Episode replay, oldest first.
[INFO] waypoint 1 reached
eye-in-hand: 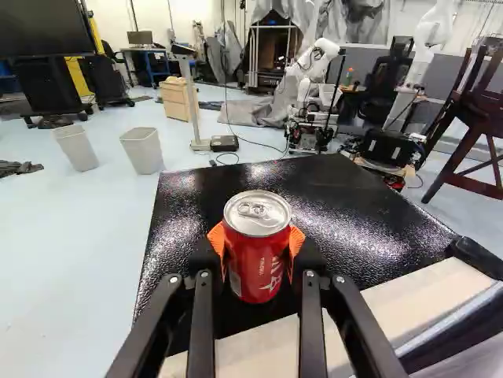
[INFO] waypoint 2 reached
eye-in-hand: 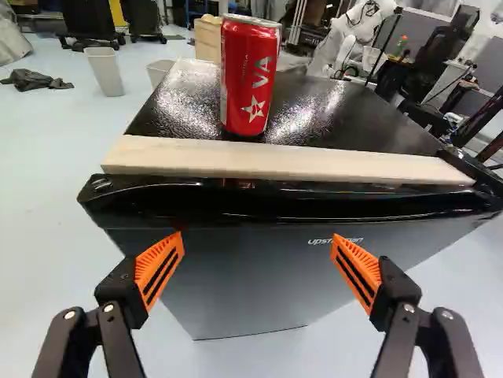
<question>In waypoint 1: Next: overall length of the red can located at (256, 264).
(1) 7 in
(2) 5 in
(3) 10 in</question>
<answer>2</answer>
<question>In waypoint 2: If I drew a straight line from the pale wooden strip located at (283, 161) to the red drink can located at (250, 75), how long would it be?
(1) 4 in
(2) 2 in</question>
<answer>1</answer>
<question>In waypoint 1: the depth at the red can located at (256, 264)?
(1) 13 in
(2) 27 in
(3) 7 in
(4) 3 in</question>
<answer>3</answer>
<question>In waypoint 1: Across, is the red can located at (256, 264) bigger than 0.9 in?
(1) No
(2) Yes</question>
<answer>2</answer>
